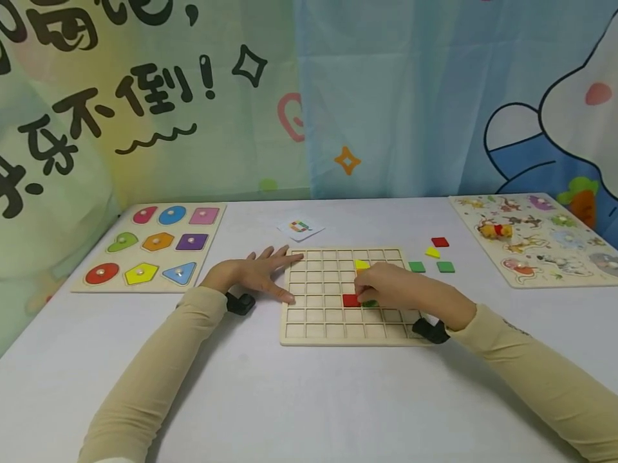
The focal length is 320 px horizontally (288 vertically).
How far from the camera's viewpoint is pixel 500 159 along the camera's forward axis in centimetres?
73.7

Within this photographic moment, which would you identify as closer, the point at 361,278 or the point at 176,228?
the point at 361,278

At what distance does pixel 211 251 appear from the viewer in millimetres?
618

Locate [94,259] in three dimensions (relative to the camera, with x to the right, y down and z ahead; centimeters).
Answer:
(-41.7, 6.0, 59.7)

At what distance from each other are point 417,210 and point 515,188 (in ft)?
0.844

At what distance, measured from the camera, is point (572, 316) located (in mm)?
505

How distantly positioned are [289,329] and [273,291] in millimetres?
72

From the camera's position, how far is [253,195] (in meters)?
0.802

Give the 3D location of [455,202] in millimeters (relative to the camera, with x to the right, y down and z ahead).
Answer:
(325, -73, 728)

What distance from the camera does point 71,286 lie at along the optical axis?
0.543m

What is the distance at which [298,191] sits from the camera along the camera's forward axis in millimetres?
790

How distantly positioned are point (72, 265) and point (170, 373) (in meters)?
0.368

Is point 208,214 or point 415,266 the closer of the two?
point 415,266

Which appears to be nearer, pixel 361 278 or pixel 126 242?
pixel 361 278

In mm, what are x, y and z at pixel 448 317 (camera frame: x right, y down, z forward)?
(166, 114, 389)

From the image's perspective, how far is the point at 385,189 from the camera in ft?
2.499

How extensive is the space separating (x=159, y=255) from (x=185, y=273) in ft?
0.282

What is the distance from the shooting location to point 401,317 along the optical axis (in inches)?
19.17

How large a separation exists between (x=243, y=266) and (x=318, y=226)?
24.6cm

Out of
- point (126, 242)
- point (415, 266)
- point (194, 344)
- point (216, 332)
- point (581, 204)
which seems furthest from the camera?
point (581, 204)

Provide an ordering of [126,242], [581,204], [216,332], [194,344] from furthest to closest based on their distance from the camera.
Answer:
[581,204] > [126,242] > [216,332] > [194,344]

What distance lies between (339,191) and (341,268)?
0.924 feet

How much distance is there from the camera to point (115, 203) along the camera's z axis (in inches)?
27.70
